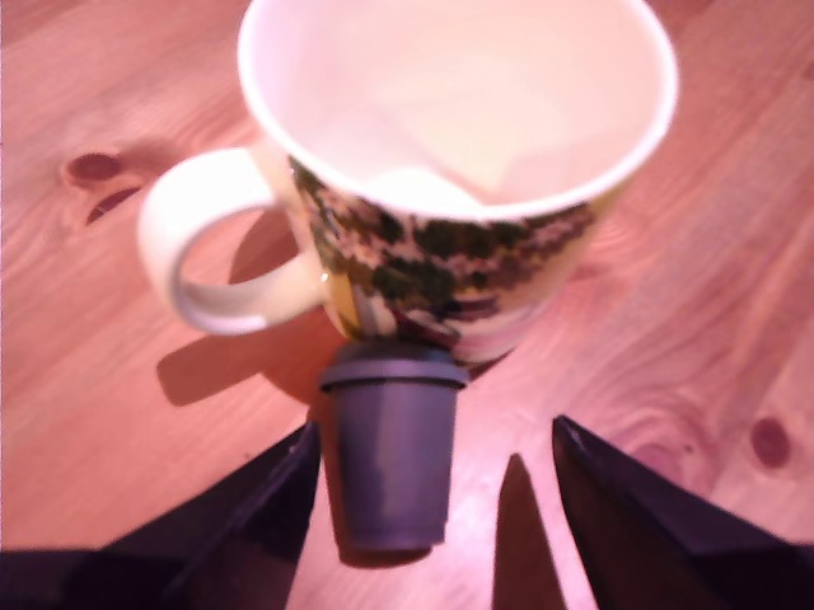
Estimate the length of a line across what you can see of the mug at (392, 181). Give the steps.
Physical size ≈ 8.2 cm
Edge pixels: (158, 181), (627, 181)
Apparent size = 627 - 158 = 469 px
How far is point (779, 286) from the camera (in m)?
0.18
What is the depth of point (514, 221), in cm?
9.1
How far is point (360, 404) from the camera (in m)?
0.13
